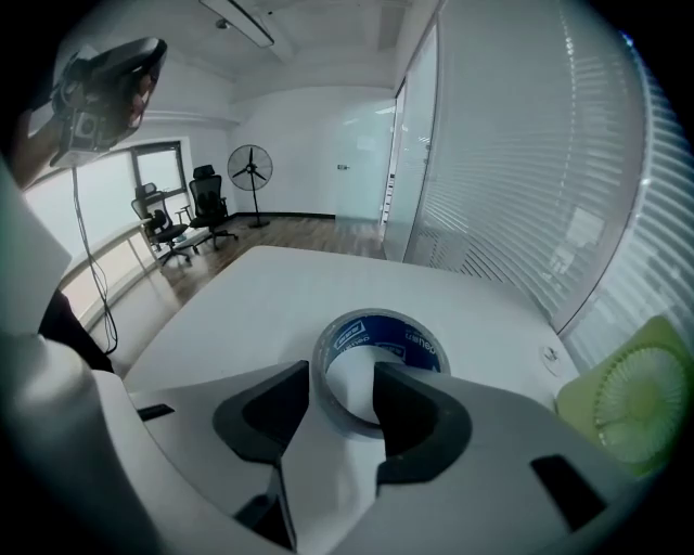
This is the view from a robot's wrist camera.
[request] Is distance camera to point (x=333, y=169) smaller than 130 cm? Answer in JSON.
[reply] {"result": false}
